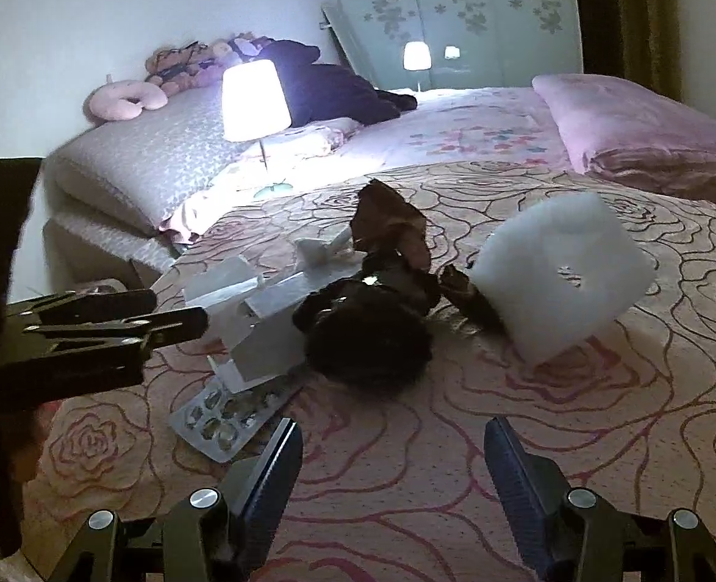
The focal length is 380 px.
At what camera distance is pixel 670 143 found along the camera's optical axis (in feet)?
1.75

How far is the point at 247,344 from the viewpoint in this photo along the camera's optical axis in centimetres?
18.2

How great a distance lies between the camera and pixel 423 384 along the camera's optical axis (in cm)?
17.8

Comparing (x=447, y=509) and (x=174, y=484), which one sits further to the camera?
(x=174, y=484)

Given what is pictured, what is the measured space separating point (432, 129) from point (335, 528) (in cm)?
129.0

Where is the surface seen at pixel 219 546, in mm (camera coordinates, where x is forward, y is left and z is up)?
(60, 30, -51)

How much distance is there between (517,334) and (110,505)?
0.769ft

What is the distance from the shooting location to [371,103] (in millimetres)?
1484

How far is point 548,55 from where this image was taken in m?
2.62

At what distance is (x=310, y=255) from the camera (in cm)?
22.3

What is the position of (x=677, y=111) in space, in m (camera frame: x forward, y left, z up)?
(0.793, -1.012, 0.643)

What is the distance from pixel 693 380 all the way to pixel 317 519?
0.20 meters

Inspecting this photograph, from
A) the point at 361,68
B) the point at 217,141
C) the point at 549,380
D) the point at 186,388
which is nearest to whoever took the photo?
the point at 549,380

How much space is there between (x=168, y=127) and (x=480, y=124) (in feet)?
3.58

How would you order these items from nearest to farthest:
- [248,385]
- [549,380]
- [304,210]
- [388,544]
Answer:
[388,544] → [549,380] → [248,385] → [304,210]

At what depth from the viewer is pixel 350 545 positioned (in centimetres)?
12.1

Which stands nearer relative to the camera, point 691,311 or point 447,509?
point 447,509

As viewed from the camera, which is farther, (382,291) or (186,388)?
(186,388)

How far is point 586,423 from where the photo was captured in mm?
138

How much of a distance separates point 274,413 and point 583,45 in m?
4.25

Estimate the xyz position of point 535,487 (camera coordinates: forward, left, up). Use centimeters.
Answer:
(7.2, -4.1, -4.5)

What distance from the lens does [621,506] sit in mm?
103

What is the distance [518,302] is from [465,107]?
1610 mm
